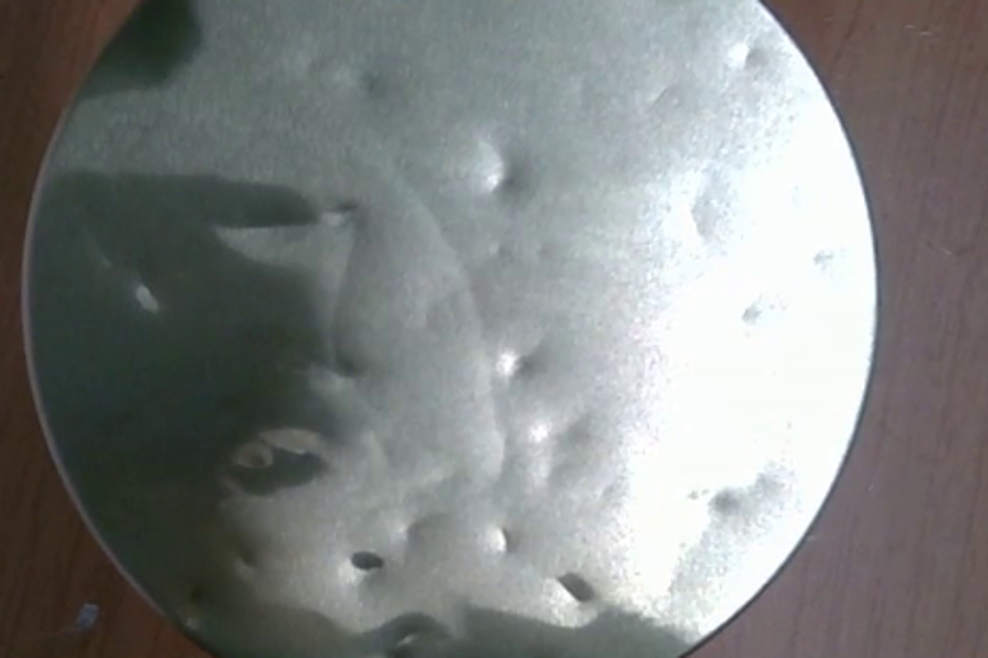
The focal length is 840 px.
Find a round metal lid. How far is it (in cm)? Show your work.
Position in the image: (452, 265)
Edge pixels: (26, 311), (874, 311)
Size in pixels = 874 - 26 = 848 px
Actual size ≈ 8.0 cm
Distance from the camera = focal length · actual size / size in pixels = 840 · 8.0 / 848 = 7.9 cm
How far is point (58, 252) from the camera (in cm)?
7.8
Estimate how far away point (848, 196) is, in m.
0.078
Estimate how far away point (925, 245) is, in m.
0.149
